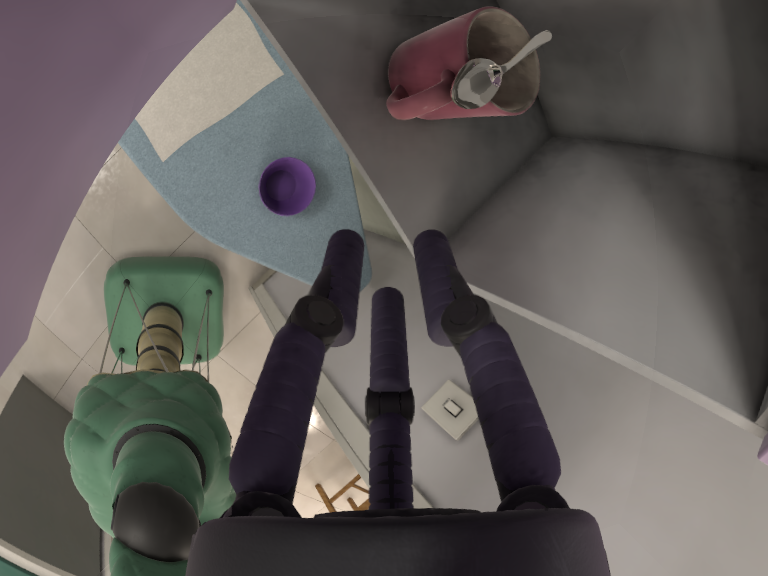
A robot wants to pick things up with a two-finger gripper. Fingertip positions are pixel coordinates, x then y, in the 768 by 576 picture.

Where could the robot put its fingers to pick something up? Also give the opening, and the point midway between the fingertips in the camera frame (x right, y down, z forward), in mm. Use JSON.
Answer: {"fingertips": [[473, 6], [493, 124]], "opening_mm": 90, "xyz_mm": [70, -156, 201]}

